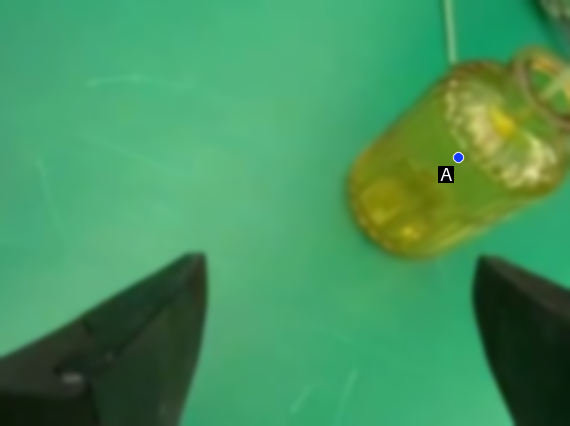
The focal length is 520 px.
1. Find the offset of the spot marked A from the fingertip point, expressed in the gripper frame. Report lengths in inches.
right 2.1; up 0.1; forward 3.3
